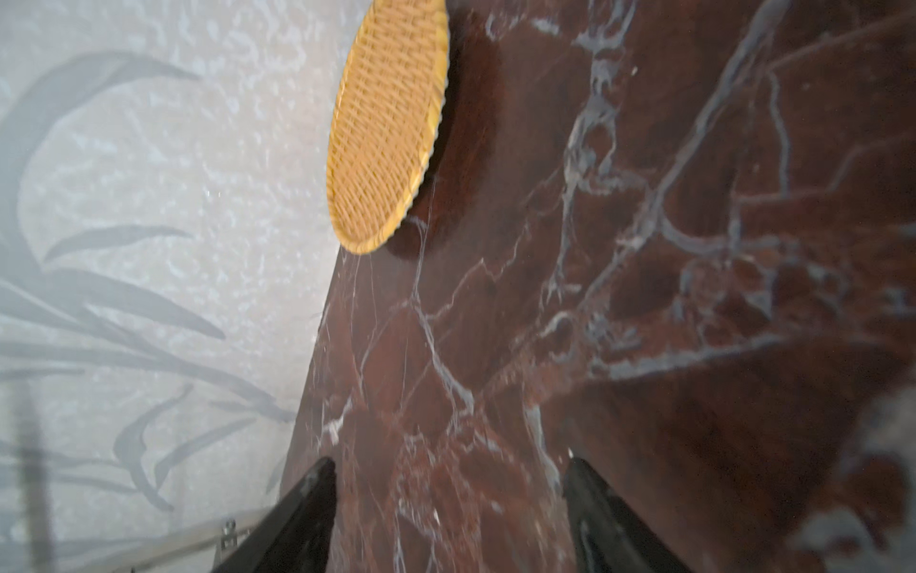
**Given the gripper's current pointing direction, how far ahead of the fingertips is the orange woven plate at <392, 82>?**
Roughly 0.211 m ahead of the tips.

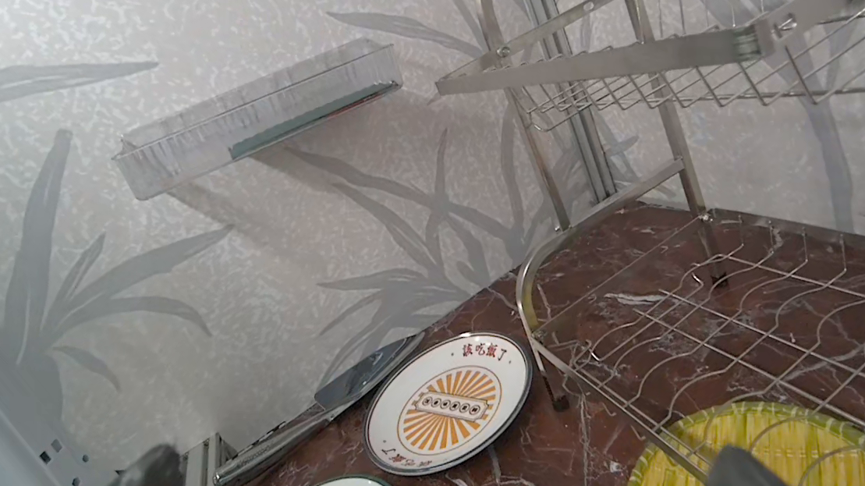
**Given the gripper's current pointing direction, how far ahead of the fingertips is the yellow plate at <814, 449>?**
Roughly 0.183 m ahead of the tips.

